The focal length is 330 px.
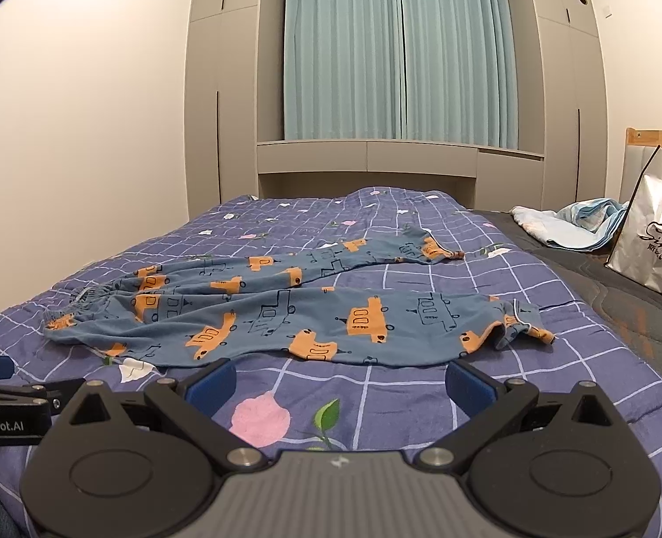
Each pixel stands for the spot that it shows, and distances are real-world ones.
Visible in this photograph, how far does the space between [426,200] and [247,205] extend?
75.0cm

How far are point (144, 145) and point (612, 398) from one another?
6.957ft

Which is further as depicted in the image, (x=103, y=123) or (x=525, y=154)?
(x=525, y=154)

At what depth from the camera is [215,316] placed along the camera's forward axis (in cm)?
38.2

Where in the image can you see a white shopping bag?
(655,250)

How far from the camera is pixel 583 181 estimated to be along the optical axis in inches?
64.15

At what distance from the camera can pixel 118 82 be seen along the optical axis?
127.6 centimetres

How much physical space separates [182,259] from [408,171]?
153.7 cm

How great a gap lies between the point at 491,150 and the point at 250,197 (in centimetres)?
142.2

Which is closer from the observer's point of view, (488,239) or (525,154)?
(488,239)

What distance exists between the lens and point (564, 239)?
2.666 feet

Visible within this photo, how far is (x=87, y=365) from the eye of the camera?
271mm

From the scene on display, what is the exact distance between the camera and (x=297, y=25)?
2026 mm

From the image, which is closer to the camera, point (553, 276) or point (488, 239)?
point (553, 276)

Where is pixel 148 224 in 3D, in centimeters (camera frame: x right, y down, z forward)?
(-108.7, -27.2, 172.9)

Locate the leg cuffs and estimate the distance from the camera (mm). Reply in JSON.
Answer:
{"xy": [520, 330], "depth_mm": 265}

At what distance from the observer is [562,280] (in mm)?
394

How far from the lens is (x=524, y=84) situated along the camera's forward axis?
1779mm

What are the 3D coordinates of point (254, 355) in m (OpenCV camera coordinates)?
(-0.068, 0.076, 0.278)
